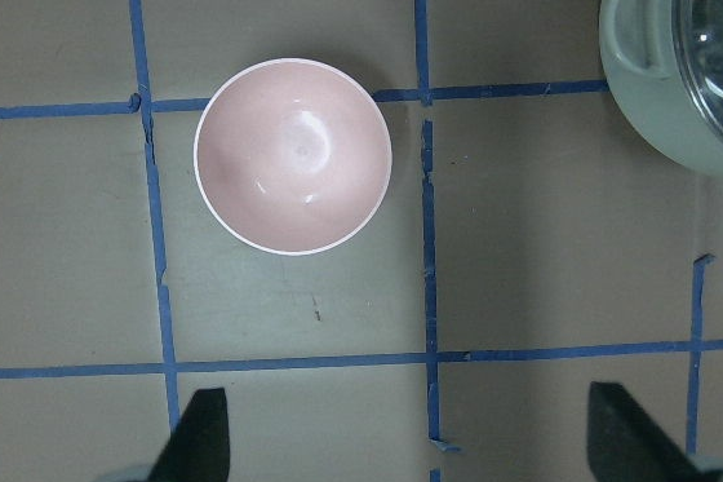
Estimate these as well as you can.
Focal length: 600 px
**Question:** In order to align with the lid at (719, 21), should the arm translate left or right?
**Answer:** Right, no doubt.

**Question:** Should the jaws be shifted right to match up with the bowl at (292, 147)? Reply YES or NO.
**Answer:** NO

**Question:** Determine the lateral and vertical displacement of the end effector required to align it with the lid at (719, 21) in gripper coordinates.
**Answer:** In the gripper's frame, pointing the fingers straight at the lid at (719, 21) calls for a shift of 26.2 centimetres to the right and 15.2 centimetres up.

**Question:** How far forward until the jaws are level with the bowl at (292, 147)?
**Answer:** Around 35.7 centimetres to go.

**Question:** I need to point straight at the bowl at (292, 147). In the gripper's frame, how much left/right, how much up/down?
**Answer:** Shift 6.8 centimetres to the left and 5.4 centimetres up.

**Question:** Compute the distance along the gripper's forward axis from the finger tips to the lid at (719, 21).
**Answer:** 30.7 centimetres along the approach axis.

